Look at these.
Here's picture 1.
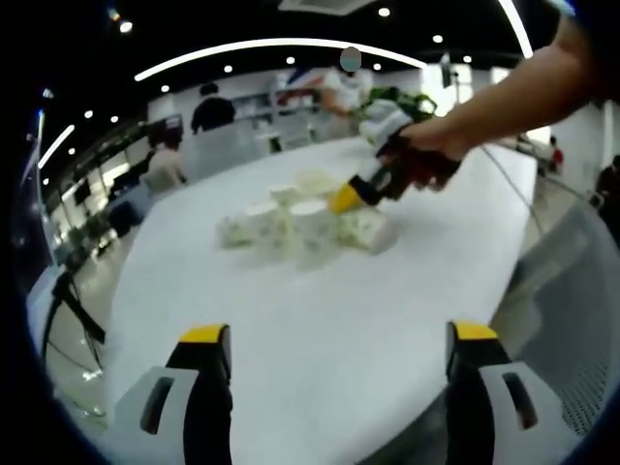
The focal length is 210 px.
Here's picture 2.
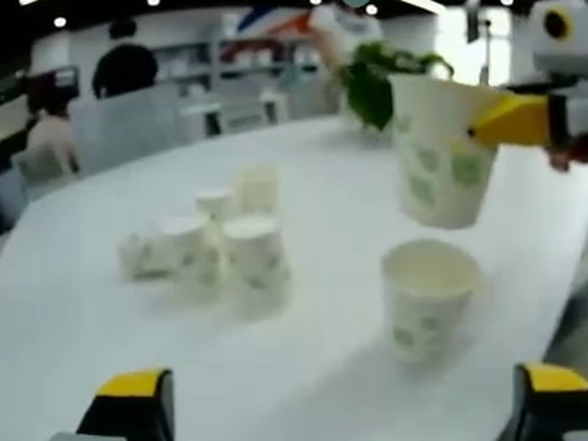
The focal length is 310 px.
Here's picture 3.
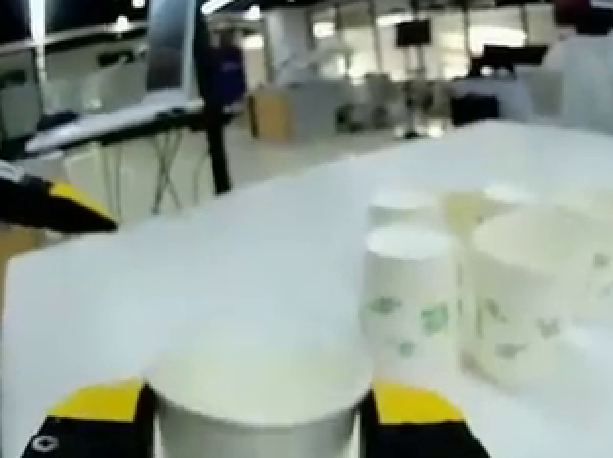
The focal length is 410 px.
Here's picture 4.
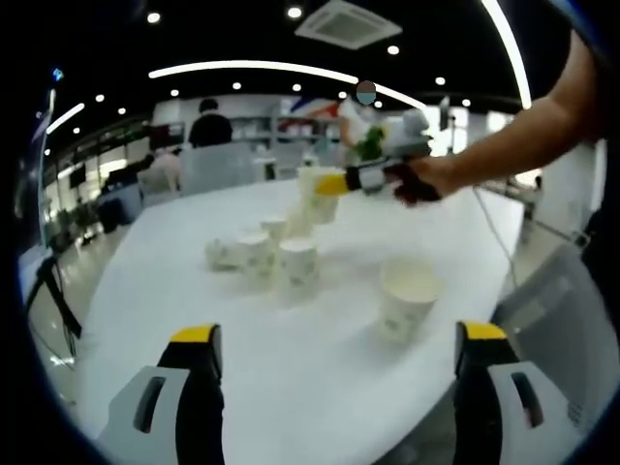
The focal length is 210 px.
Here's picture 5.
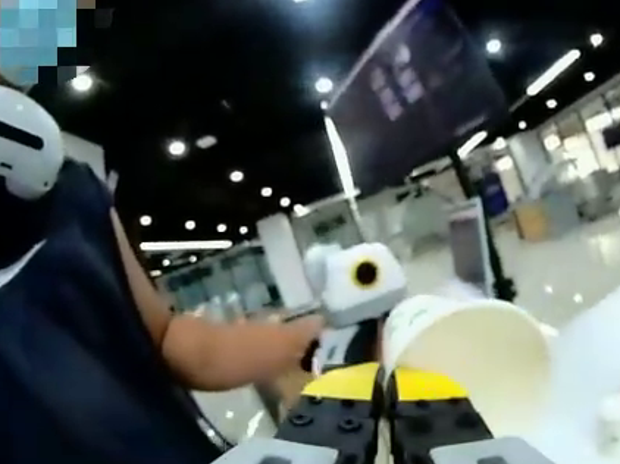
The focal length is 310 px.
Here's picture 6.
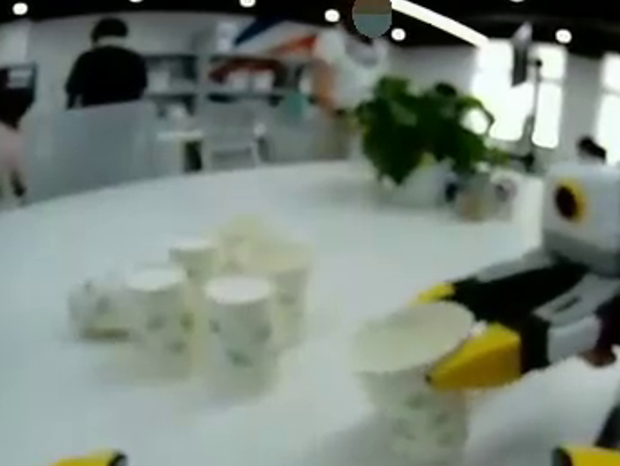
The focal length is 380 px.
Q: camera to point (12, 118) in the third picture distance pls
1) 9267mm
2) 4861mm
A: 2
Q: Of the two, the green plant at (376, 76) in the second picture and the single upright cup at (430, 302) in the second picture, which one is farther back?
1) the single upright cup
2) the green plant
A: 2
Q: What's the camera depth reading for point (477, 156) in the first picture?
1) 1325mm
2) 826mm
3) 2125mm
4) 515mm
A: 2
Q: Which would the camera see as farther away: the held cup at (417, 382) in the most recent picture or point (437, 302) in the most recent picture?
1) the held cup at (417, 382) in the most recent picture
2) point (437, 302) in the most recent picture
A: 2
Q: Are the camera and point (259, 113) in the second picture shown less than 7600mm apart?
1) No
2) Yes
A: 2
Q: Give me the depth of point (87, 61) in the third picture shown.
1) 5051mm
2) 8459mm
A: 1
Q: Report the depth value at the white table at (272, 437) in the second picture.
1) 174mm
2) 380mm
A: 1
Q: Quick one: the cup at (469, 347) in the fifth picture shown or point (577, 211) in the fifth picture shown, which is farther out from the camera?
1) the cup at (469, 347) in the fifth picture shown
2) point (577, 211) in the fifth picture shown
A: 2
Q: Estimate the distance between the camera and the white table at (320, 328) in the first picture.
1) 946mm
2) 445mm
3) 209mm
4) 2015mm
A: 3
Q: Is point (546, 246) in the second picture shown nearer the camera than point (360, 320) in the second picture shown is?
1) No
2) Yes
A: 1
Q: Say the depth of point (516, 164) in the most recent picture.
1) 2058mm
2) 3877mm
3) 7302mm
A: 1
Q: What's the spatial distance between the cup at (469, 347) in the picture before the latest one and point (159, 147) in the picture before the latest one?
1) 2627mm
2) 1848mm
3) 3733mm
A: 3
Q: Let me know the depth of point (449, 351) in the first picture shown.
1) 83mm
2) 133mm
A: 1
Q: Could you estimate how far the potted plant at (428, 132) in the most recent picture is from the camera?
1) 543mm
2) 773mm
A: 2
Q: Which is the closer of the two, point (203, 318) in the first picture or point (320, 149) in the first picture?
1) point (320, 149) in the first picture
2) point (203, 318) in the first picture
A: 2
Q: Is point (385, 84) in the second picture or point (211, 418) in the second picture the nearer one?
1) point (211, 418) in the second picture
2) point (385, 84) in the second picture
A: 1
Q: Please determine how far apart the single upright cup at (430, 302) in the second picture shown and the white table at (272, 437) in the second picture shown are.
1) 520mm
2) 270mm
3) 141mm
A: 3
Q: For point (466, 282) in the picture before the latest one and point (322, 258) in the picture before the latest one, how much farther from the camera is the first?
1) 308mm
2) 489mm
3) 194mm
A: 2
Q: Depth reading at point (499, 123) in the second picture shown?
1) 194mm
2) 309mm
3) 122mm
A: 3
